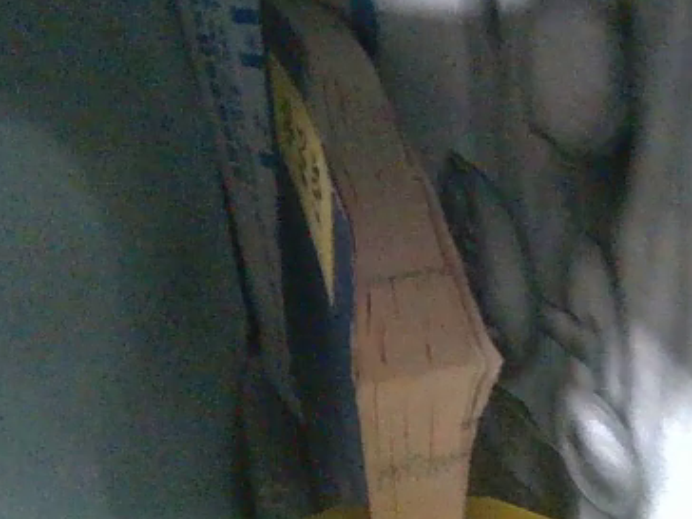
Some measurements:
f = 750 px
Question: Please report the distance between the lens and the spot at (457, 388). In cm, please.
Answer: Depth: 6.6cm.

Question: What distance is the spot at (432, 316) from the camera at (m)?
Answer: About 0.070m.

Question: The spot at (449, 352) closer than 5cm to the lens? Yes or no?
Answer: no

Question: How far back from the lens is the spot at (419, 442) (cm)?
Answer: 6.8cm from the camera.

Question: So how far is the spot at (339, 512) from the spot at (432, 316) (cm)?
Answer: Approximately 2.9cm.

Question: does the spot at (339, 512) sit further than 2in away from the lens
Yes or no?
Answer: yes

